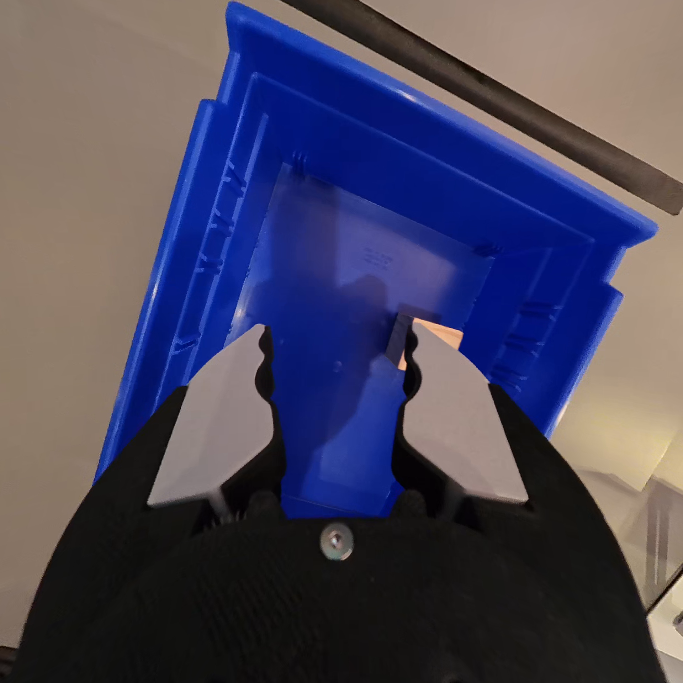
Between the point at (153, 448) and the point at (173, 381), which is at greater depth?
point at (173, 381)

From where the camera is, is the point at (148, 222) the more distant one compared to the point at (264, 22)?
Yes

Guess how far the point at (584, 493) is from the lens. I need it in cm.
6.2

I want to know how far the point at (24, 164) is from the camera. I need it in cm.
19.4

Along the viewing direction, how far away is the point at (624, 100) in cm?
22.5

